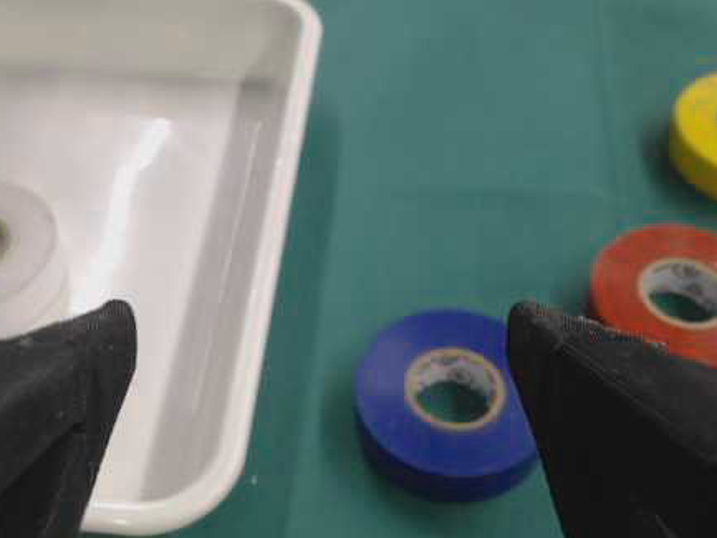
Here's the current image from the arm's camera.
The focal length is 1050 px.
<question>Check the photo: how much farther is the spot at pixel (293, 47) than the spot at pixel (313, 446), in cm? Roughly is fine.</question>
<answer>11 centimeters</answer>
<question>I want to know how far the spot at pixel (391, 227) is from the camera. Report lengths in cm. Roughly is fine.</question>
<answer>47 centimeters</answer>
<question>Is the spot at pixel (283, 335) nearer the camera than the spot at pixel (663, 465) is? (Y/N)</question>
<answer>N</answer>
<question>From the spot at pixel (368, 113), how far is the spot at pixel (91, 262), in cm? Roughly is fine.</question>
<answer>16 centimeters</answer>
<question>Which lies at the greater depth: the spot at pixel (91, 262) or the spot at pixel (368, 113)?</question>
<answer>the spot at pixel (368, 113)</answer>
